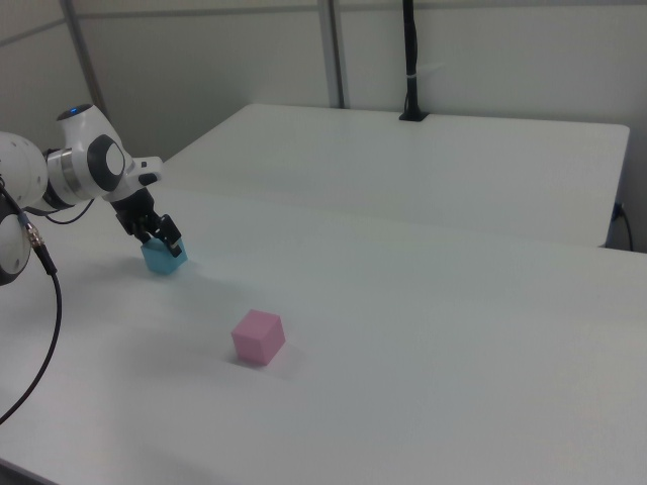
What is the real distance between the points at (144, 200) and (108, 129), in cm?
15.7
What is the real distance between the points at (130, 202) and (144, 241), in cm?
15.1
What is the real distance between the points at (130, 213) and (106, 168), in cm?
17.0
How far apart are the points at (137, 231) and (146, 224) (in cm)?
5.4
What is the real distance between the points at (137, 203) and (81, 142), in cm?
18.4
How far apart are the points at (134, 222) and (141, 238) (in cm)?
6.7
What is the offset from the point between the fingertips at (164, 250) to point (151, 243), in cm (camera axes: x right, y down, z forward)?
-3.4, -1.5, 2.0
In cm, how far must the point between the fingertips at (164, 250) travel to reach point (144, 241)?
4.8
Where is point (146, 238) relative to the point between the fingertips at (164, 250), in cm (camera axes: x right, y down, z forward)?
-4.1, -2.4, 0.8
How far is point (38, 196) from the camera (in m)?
0.85
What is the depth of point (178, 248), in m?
1.28
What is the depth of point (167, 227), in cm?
122.9
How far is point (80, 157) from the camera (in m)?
1.03
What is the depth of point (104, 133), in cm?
110.6
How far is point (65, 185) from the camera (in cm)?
104.1
